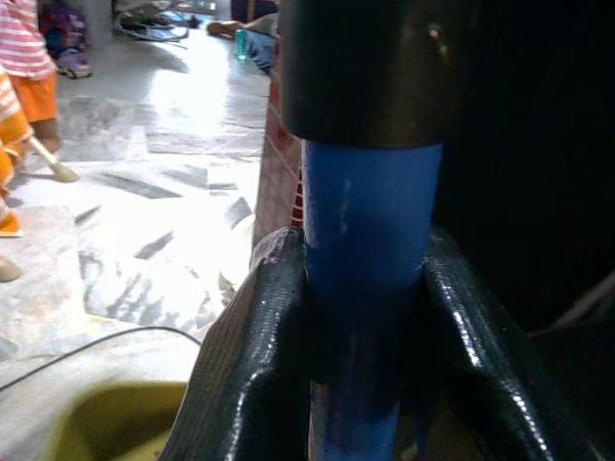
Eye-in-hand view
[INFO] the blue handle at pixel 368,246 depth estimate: 0.06 m
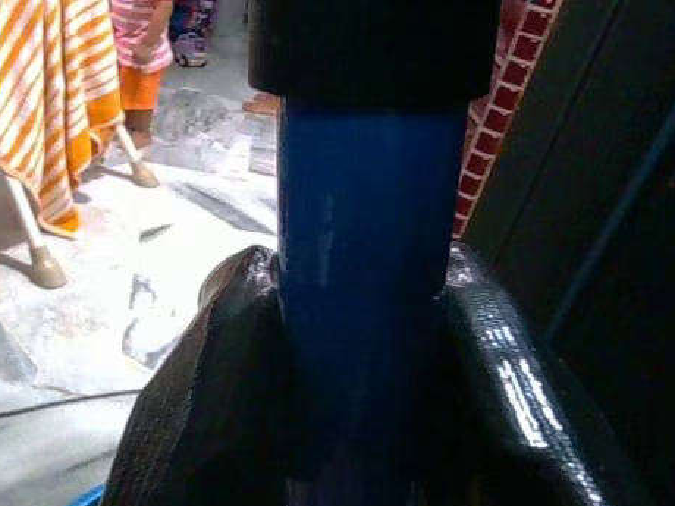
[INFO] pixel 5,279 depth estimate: 1.20 m
